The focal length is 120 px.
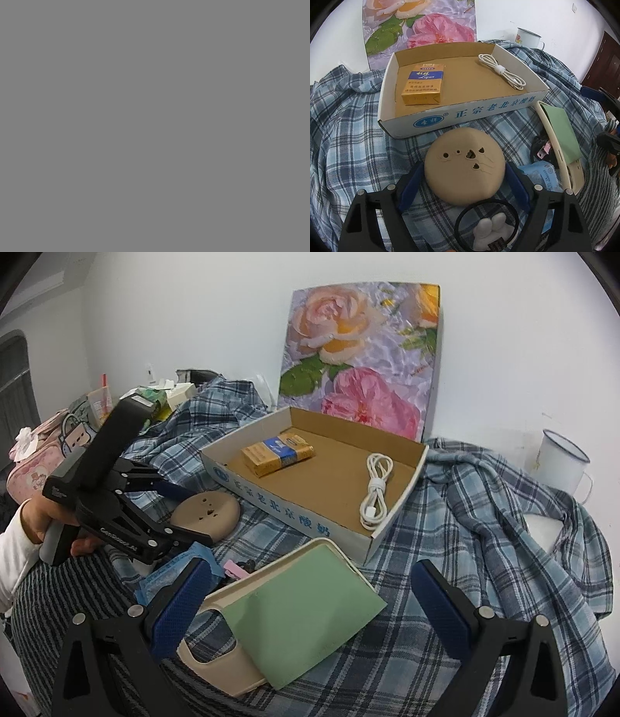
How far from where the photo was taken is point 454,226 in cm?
8.8

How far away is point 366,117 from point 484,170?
0.188 m

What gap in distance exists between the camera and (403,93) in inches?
5.32

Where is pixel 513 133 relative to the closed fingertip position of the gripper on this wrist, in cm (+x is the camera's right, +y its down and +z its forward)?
(6.4, -3.1, 1.6)

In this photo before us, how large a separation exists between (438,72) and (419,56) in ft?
0.294

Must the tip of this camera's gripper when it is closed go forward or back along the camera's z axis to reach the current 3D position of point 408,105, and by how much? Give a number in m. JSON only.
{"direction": "forward", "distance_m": 0.021}

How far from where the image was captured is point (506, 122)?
0.510 feet

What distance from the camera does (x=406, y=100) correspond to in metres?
0.143

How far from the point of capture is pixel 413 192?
80 mm

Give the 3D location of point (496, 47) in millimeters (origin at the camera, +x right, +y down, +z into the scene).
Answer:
(77, -206, 233)

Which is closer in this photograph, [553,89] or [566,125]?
[566,125]

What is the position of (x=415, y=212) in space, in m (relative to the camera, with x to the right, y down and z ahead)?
(-0.049, 0.081, 0.090)

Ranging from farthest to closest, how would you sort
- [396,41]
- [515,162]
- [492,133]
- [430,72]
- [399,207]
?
[396,41] → [430,72] → [492,133] → [515,162] → [399,207]

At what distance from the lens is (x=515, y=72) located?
0.709 feet

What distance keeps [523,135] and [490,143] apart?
0.059m

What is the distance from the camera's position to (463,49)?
0.227 meters

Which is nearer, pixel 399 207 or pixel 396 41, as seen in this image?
pixel 399 207

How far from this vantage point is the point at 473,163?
10.8cm

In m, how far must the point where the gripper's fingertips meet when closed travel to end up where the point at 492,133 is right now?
0.049

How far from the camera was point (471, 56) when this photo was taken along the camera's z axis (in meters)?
0.246

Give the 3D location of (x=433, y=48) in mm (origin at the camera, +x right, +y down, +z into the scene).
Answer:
(-67, -172, 200)

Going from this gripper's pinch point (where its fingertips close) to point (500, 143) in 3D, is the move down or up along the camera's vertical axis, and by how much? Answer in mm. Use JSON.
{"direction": "up", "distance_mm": 20}

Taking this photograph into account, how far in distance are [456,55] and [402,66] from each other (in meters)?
0.124

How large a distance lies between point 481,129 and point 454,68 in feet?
0.470

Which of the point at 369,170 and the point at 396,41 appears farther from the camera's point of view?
the point at 396,41

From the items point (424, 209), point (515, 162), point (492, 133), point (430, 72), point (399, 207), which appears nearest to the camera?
point (399, 207)
